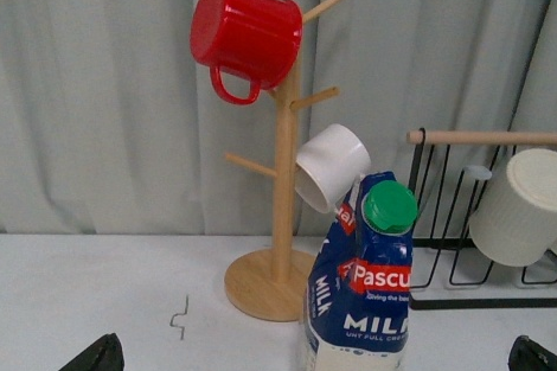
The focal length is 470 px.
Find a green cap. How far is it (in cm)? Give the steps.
Pixel: (389, 202)
Edges: (367, 192), (413, 223)
Span in pixels = √((413 − 367)² + (223 − 192)²) = 55 px
Real span ≈ 3.2 cm
Depth = focal length × real span / span in pixels = 470 × 3.2 / 55 = 27.3 cm
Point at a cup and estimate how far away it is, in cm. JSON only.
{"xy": [244, 30], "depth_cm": 35.5}
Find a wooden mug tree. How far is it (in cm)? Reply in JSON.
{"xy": [266, 282], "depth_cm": 52.8}
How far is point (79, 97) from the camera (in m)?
0.50
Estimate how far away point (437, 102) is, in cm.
53.4
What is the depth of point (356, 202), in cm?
30.3
